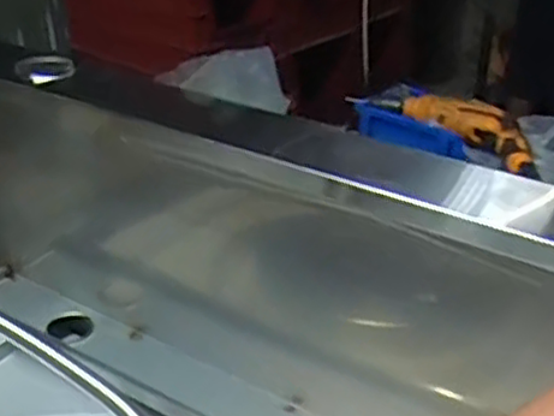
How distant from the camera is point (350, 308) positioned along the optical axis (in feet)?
2.733

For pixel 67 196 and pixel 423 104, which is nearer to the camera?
pixel 67 196

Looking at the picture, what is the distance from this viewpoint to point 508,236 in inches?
18.40

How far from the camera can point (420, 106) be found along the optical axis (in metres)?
1.357

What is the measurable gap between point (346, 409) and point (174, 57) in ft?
4.969

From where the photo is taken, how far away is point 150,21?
205.2 centimetres

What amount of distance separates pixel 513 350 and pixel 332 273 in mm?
208

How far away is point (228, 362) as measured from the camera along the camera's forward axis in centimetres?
79.3

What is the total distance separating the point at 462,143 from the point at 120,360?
2.387 feet

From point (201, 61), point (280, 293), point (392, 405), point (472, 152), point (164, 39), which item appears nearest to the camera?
point (392, 405)

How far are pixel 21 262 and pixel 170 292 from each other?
0.599 ft

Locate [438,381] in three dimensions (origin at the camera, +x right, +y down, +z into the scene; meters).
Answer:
(0.152, 0.164, 0.749)

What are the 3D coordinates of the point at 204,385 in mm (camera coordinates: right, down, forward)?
(-72, 176, 779)

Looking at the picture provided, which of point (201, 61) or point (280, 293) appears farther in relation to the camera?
point (201, 61)

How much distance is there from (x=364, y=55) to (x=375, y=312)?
62.33 inches

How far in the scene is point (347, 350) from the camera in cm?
79.0

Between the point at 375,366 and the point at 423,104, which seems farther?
the point at 423,104

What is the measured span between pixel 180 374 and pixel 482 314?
0.300 m

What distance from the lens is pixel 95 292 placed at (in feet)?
2.910

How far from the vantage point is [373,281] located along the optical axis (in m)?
0.816

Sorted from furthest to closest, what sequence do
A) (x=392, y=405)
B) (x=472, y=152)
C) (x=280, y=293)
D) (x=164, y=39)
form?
(x=164, y=39) → (x=472, y=152) → (x=280, y=293) → (x=392, y=405)

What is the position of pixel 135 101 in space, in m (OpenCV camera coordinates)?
(-0.110, -0.082, 0.605)

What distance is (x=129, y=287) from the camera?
90.1cm
